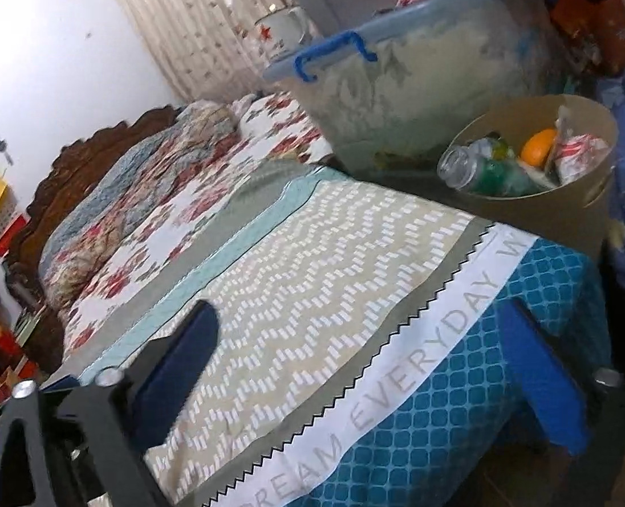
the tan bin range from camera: 10.8 inches
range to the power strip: Not in frame
